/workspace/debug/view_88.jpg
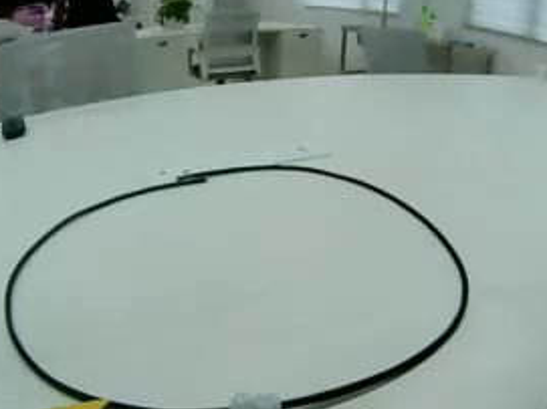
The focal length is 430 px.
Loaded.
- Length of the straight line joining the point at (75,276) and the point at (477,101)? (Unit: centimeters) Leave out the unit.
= 116.9
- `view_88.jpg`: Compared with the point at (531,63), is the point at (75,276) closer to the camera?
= yes
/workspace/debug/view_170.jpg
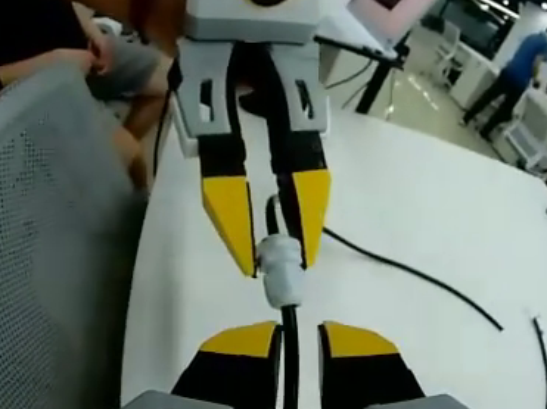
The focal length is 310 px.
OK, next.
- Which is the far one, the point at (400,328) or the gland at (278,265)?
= point at (400,328)
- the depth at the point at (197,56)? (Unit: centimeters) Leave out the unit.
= 15.5
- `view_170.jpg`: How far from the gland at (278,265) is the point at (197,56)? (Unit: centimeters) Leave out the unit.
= 11.8
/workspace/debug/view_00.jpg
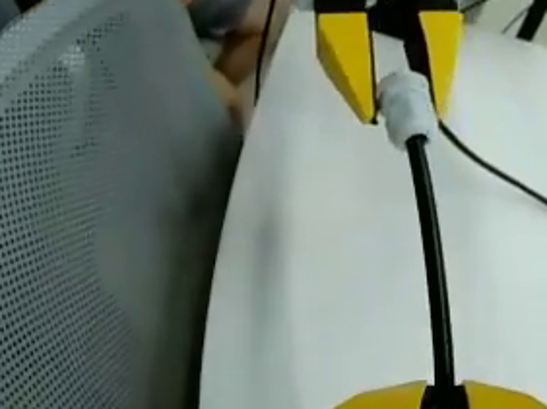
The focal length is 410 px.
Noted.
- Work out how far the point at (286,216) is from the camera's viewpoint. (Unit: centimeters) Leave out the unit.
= 30.1
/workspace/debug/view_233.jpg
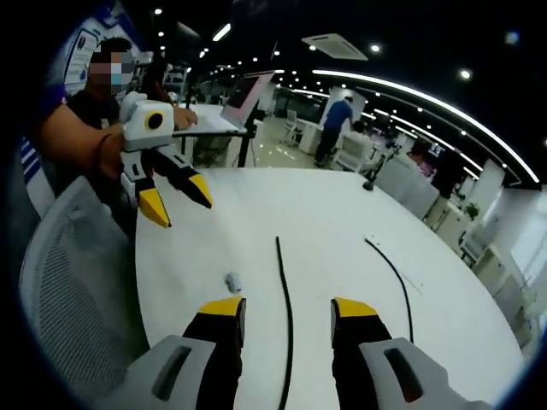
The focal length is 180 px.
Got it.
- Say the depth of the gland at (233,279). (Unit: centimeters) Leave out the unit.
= 28.7
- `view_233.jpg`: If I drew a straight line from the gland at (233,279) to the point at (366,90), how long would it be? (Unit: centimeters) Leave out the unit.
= 626.6
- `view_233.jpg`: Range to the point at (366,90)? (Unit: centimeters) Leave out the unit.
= 425.9
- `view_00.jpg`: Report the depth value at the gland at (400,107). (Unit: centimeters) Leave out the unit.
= 14.1
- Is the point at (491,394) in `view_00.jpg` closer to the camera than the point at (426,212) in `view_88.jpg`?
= yes
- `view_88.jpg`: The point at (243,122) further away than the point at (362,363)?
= yes
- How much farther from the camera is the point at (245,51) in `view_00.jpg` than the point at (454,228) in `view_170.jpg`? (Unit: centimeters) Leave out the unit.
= 52.5
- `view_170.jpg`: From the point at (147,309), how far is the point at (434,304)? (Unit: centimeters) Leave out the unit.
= 32.9
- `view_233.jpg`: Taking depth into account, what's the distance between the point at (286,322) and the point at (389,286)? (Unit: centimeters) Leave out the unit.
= 28.7
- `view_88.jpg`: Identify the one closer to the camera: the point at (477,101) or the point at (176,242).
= point at (176,242)
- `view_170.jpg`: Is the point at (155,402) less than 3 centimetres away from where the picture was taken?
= no
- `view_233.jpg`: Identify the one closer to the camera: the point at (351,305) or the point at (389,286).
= point at (351,305)
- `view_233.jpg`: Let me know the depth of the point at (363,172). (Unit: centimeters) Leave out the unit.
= 282.2
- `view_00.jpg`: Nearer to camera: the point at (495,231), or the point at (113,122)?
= point at (113,122)
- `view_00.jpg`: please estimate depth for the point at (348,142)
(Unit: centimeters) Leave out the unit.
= 35.0
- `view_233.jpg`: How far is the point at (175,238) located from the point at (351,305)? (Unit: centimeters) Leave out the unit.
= 34.3
